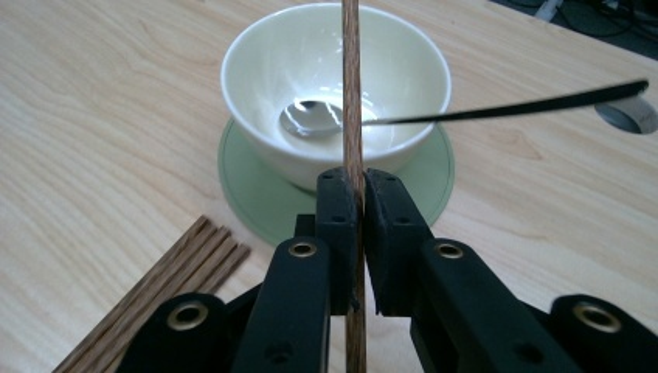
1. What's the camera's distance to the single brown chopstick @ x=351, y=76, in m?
~0.122m
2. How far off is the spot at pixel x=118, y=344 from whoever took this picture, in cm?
~16.5cm
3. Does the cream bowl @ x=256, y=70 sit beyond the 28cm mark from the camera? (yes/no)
No
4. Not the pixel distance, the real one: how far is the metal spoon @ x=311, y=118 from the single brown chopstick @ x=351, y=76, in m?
~0.111m
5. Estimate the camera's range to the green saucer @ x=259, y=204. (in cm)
~20.9cm
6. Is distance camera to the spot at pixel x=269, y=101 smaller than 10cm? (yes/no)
No
